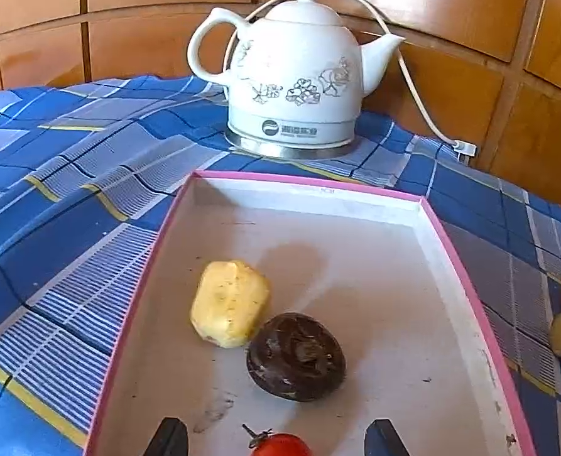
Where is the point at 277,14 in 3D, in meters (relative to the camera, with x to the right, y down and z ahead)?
(-0.002, -0.235, 0.372)

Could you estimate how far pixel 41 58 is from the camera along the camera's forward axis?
2.406ft

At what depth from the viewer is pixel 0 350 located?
17.1 cm

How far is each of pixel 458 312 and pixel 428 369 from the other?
0.153ft

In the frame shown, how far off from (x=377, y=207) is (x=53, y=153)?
14.74 inches

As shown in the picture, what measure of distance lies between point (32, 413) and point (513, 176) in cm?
61.8

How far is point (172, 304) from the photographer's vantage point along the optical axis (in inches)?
8.33

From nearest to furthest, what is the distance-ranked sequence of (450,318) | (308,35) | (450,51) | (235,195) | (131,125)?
(450,318)
(235,195)
(308,35)
(131,125)
(450,51)

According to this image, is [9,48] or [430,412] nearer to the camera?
[430,412]

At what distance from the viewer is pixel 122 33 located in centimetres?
64.5

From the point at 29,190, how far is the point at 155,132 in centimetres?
16.8

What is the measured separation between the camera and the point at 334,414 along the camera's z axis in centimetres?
16.5

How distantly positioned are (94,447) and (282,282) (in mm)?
151

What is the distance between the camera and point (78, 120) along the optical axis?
512 millimetres

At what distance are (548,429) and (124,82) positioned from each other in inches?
31.03

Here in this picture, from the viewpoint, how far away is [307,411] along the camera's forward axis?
165 mm

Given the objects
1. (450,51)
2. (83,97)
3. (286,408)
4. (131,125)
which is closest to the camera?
(286,408)

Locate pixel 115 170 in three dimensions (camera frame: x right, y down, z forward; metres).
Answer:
(-0.145, -0.058, 0.323)

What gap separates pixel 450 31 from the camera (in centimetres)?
45.1

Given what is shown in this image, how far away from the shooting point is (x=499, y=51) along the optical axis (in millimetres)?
434

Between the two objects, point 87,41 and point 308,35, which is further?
point 87,41

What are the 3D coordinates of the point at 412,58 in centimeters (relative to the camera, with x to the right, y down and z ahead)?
(18.3, -25.2, 49.4)

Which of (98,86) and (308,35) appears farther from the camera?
(98,86)
